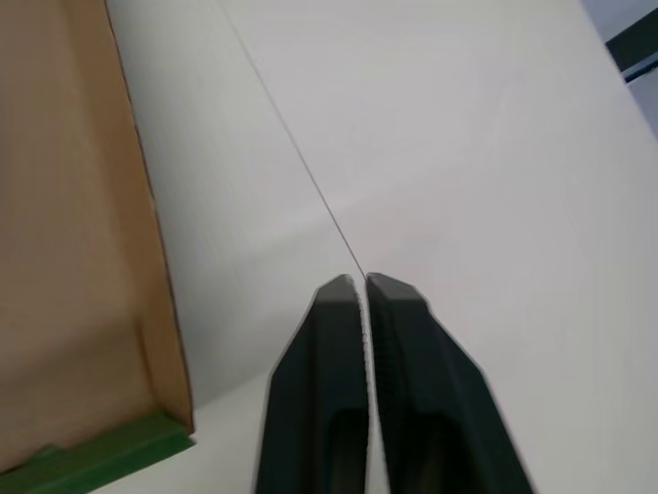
**I need to know if pixel 460,206 is closer than 440 mm to the camera.
Options: No | Yes**
Yes

**Give the 3D distance separating pixel 261,27 and pixel 133,334.
Options: 163 mm | 239 mm**
163 mm

**What is the distance between the camera and pixel 100,304?
Options: 520 mm | 141 mm | 271 mm**
141 mm

**How far into the scene is pixel 133,334, counting from the camera?
Options: 94 mm | 142 mm**
142 mm

**camera to pixel 352,222 distance pls
Options: 45 mm | 418 mm | 94 mm | 198 mm**
198 mm

**Compute the depth difference, pixel 261,27 minus pixel 29,317.
Options: 146 mm | 76 mm**
76 mm

**depth of pixel 318,307
Options: 77 mm | 124 mm**
77 mm

**Please give distance of pixel 460,206 from pixel 29,317.
Options: 329 mm | 133 mm | 209 mm | 85 mm**
209 mm

